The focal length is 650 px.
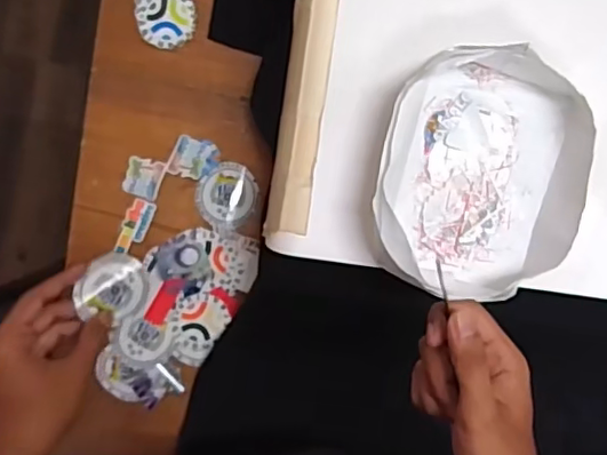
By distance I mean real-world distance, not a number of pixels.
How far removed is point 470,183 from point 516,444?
0.218m

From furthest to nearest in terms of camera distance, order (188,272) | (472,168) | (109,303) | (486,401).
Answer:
(188,272), (109,303), (472,168), (486,401)

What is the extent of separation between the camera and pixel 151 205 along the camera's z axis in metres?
0.686

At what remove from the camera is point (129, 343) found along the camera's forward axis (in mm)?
674

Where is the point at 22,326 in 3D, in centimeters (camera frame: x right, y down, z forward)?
(-21.6, 7.9, 55.2)

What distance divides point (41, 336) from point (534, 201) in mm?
427

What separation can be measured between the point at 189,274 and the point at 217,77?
0.204m

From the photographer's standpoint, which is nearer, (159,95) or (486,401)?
(486,401)

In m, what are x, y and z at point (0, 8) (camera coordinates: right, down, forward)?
(-0.620, -0.459, 1.494)

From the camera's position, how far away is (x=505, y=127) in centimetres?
51.6

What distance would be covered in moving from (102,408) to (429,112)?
0.436 metres

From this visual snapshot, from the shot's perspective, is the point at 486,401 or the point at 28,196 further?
the point at 28,196

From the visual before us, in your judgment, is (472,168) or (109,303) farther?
(109,303)

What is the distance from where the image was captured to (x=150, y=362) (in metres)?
0.675

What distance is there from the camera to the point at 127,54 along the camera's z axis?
687 mm

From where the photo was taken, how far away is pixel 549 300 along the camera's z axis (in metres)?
0.656

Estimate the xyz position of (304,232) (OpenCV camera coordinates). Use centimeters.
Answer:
(0.4, 0.4, 52.7)

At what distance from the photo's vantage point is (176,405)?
2.240ft

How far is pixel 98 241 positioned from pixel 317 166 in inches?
10.51

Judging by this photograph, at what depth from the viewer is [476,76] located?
517 mm

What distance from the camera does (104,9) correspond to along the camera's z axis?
69.0cm

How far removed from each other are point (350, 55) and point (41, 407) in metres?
0.357

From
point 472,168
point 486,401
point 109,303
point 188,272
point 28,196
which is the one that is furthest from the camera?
point 28,196
